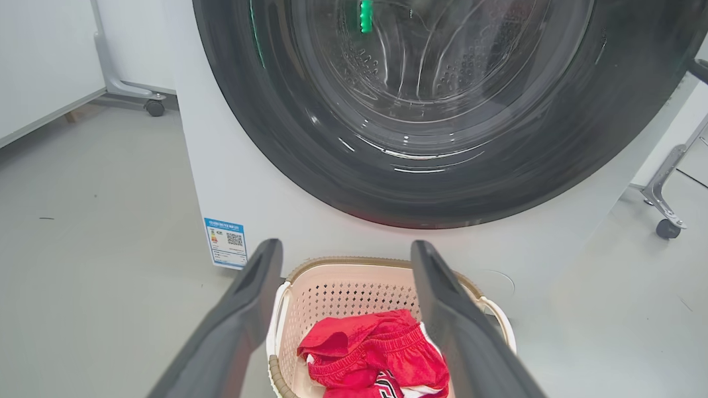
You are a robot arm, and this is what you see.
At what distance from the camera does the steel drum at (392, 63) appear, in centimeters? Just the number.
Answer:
39.3
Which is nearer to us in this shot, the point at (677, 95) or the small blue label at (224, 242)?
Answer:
point at (677, 95)
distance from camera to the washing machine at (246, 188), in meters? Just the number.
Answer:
0.470
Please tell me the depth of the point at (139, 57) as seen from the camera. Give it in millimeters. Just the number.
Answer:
979
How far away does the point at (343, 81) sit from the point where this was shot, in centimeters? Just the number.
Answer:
39.2
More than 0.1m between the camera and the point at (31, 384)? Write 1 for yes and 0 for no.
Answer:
1
